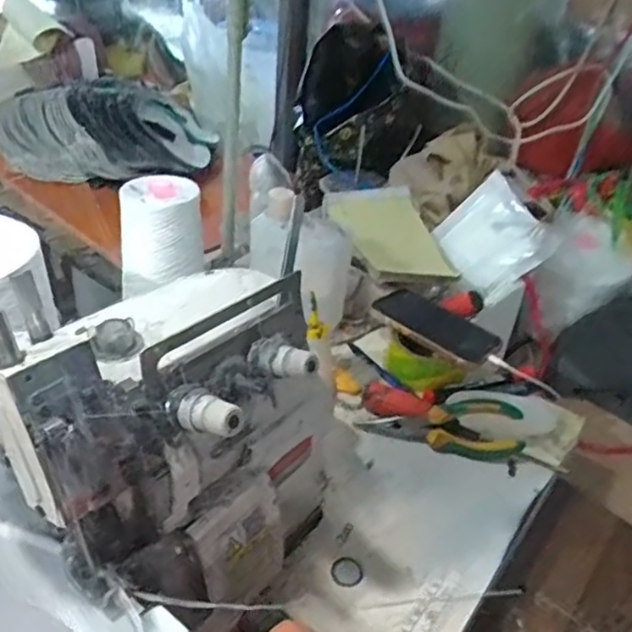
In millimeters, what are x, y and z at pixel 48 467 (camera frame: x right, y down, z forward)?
(-130, 74, 296)

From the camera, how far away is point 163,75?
1.843 meters

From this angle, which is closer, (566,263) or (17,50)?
(566,263)

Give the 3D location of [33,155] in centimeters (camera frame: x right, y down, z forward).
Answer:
(-57.1, -32.5, 122.8)

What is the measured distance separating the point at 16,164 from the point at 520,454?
113.9 centimetres

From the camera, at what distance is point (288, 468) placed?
46.3cm

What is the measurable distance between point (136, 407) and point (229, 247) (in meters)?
0.469

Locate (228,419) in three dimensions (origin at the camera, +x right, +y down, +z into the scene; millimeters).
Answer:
(-46, 54, 319)

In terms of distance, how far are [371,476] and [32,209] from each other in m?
0.955

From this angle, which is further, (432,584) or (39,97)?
(39,97)

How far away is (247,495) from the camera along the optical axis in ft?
1.333

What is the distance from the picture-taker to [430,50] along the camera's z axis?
1077mm

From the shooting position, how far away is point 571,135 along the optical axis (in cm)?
85.8

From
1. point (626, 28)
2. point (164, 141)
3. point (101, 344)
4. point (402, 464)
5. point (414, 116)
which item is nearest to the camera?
point (101, 344)

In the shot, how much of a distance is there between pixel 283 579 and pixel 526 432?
0.295 metres

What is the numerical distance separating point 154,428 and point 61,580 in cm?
9.7

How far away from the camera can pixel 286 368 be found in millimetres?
366

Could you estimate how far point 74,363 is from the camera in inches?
11.99

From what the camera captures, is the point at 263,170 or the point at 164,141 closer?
the point at 263,170

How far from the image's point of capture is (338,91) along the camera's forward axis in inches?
44.75

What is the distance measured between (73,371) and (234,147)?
4.151ft

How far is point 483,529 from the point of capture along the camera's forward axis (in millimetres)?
541

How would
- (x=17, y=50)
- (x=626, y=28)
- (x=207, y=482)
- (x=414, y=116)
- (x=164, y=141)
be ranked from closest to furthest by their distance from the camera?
(x=207, y=482) → (x=626, y=28) → (x=414, y=116) → (x=164, y=141) → (x=17, y=50)
